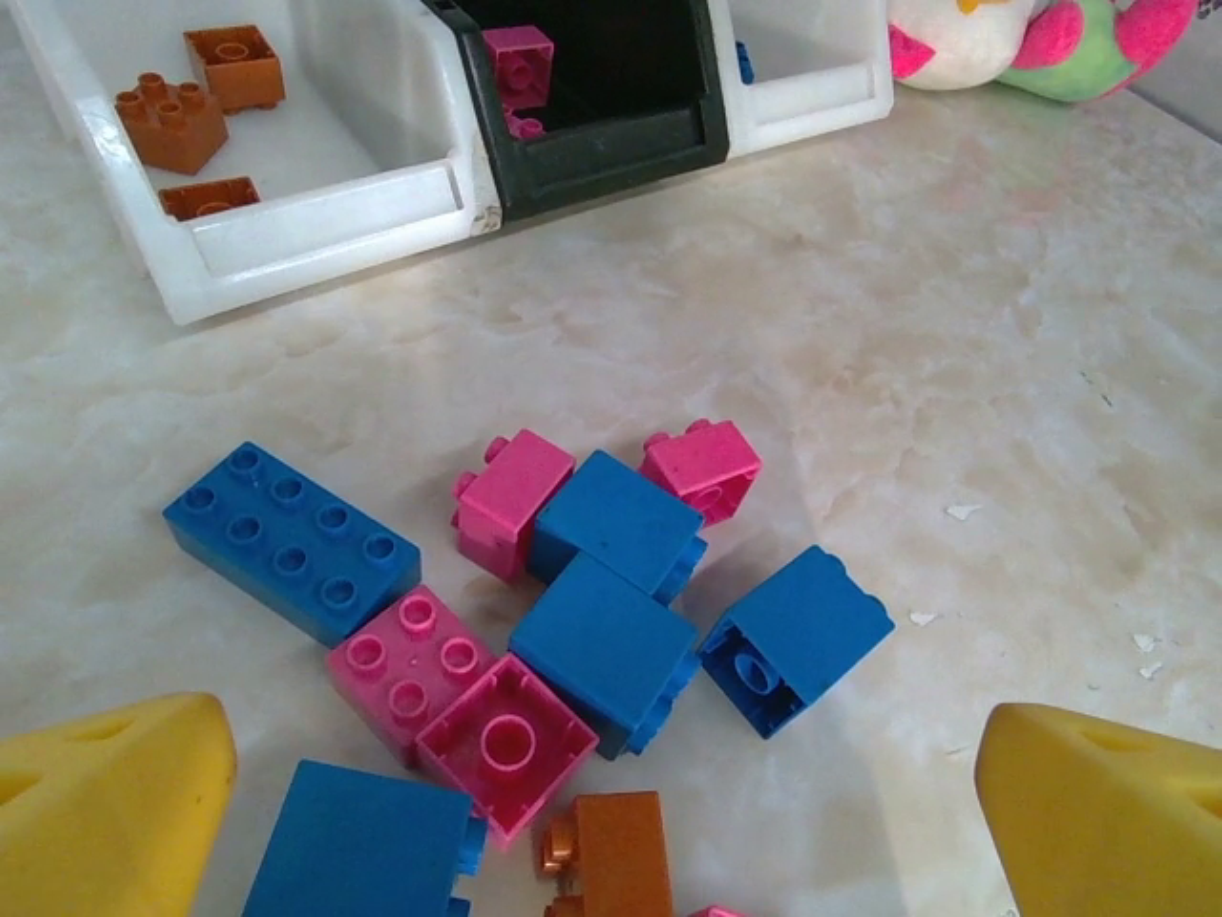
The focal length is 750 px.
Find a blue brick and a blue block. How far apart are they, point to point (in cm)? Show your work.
Blue brick: at (791, 639), depth ≈ 19.8 cm
Blue block: at (256, 520), depth ≈ 20.1 cm
Difference in the image plane ≈ 14.6 cm
Depth difference = 20.1 - 19.8 = 0.3 cm
Total distance = sqrt(difference in the image plane^2 + depth difference^2) = sqrt(14.6^2 + 0.3^2) = 14.6 cm
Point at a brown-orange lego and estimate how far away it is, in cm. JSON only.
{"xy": [604, 849], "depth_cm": 16.1}
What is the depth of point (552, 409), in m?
0.272
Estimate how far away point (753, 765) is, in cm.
20.9
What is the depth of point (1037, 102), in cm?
50.0
